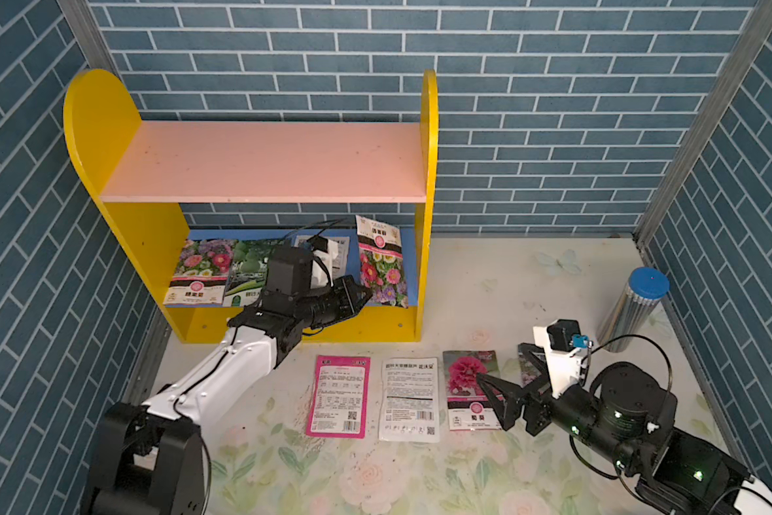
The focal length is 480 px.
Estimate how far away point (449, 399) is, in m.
0.951
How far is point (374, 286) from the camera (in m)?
0.884
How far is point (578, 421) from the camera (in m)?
0.572
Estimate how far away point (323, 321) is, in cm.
75.8
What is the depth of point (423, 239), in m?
0.798
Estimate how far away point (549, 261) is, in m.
1.191
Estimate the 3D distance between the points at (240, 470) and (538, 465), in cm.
53.6
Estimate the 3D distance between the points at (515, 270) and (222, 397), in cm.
80.2
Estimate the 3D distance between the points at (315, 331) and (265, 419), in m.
0.278
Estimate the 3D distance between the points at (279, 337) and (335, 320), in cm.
17.4
